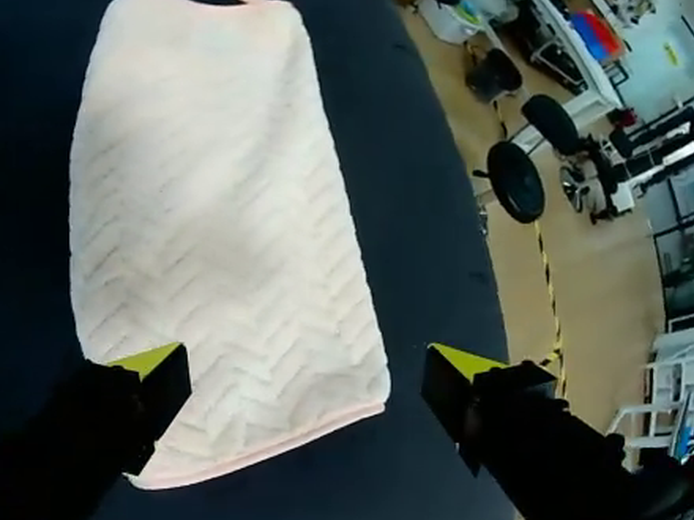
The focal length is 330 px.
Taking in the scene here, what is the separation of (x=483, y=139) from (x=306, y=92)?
1.465 meters

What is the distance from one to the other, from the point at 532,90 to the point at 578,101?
974 millimetres

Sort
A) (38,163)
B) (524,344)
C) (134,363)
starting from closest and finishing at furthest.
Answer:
(134,363)
(38,163)
(524,344)

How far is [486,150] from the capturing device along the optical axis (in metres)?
1.449

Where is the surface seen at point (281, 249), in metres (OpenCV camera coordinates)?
(-0.045, -0.007, 0.224)

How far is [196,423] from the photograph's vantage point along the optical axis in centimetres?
15.6

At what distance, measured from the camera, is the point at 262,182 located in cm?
22.7

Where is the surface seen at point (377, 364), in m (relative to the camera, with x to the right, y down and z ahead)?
(0.023, 0.074, 0.227)

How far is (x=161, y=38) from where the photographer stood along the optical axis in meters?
0.189

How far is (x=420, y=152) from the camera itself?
1.018 feet

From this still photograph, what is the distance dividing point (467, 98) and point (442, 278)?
5.158 ft

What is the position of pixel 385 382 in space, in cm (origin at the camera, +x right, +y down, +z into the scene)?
(2.8, 8.4, 21.7)

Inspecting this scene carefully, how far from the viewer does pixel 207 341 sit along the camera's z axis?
187 mm

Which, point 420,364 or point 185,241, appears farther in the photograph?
point 420,364

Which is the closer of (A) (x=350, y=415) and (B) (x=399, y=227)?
(A) (x=350, y=415)

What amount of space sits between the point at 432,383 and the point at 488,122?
69.25 inches

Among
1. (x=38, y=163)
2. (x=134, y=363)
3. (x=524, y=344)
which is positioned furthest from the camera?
(x=524, y=344)

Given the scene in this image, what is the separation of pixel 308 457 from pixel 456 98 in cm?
166.6

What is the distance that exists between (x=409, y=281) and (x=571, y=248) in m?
1.885

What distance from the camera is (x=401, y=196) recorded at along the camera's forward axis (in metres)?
0.287

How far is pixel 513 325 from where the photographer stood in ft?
4.245

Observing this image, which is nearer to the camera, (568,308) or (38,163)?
(38,163)

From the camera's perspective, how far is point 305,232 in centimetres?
23.4
